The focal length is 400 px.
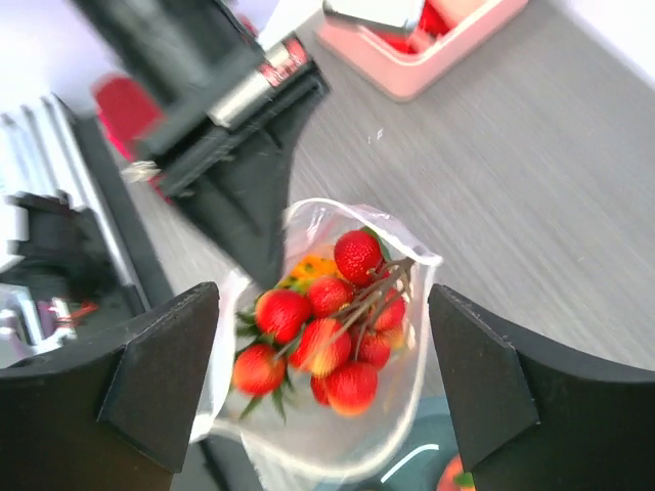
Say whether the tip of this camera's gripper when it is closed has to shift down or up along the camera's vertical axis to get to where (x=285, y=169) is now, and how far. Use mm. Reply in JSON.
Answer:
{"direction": "up", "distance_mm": 58}

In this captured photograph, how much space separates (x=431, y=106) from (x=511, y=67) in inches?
5.47

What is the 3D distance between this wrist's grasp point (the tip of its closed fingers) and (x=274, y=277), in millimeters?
92

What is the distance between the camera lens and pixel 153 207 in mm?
532

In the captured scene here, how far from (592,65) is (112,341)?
27.64 inches

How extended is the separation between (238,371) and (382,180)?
1.061 feet

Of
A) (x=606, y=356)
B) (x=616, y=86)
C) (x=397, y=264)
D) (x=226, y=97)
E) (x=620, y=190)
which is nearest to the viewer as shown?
(x=226, y=97)

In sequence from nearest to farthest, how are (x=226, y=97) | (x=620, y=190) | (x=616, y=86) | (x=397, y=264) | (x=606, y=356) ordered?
(x=226, y=97), (x=397, y=264), (x=606, y=356), (x=620, y=190), (x=616, y=86)

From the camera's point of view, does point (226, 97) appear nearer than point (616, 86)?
Yes

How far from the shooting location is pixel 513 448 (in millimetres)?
81

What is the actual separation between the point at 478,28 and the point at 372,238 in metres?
0.409

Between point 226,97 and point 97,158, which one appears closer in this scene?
point 226,97

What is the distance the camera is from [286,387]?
0.309 m

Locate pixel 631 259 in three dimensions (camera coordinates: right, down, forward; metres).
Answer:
(0.358, 0.017, 0.469)

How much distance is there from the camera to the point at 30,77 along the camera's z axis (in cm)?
55.2

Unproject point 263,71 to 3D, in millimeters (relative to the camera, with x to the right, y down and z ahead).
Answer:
(-28, -75, 172)

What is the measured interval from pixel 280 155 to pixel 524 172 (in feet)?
1.387

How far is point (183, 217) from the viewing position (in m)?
0.210

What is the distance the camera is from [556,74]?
570 mm

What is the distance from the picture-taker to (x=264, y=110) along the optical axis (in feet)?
0.611

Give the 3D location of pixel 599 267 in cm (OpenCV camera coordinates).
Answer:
(31.9, 2.6, 46.8)

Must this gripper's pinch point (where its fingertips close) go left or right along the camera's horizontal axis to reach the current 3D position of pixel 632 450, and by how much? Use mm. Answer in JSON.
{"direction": "right", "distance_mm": 44}

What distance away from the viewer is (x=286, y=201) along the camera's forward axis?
222 mm

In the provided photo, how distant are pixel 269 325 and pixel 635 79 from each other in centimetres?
61.7

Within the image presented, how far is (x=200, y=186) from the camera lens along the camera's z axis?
209 mm

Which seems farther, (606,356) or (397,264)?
(606,356)

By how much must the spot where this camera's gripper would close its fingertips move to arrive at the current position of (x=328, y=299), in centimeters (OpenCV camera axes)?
(0.2, 2.3, 15.3)
